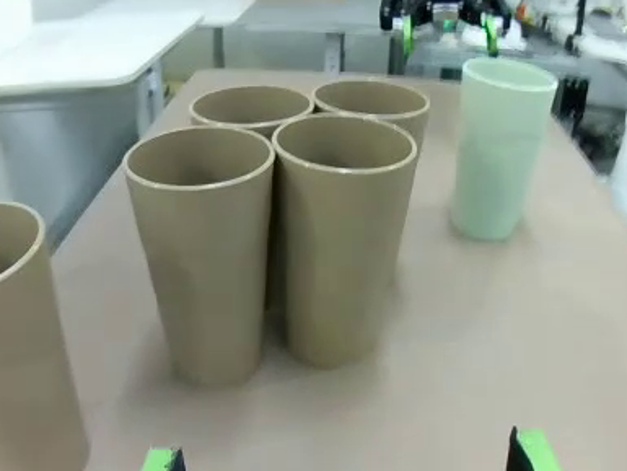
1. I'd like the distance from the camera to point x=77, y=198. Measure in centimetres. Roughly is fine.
259
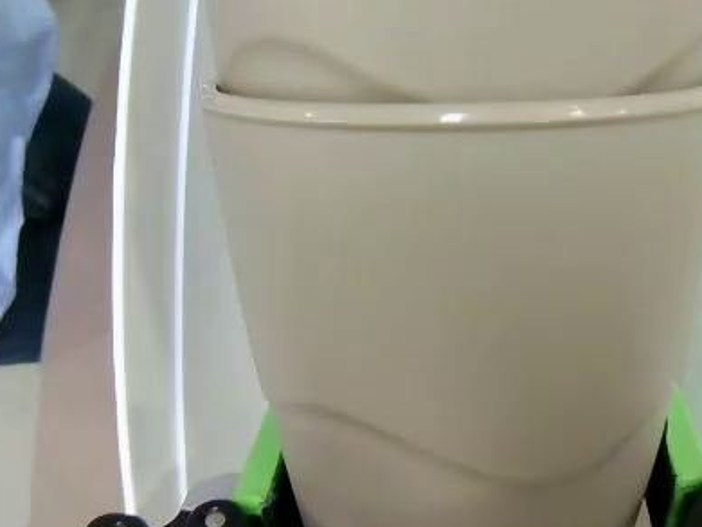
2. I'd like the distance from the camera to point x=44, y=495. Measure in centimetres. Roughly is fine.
46
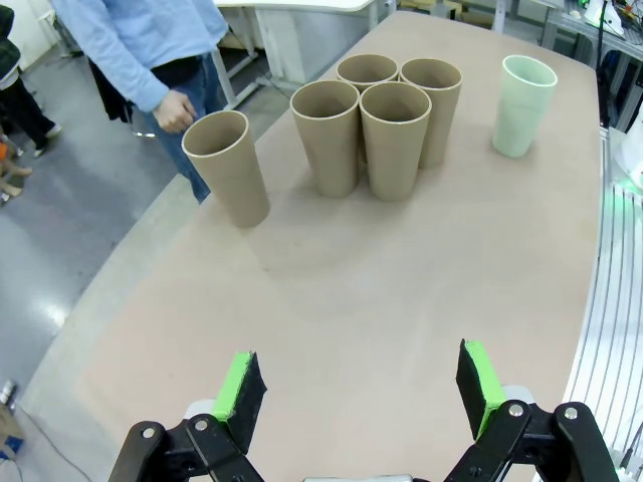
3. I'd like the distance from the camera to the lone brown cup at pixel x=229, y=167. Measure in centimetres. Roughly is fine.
43
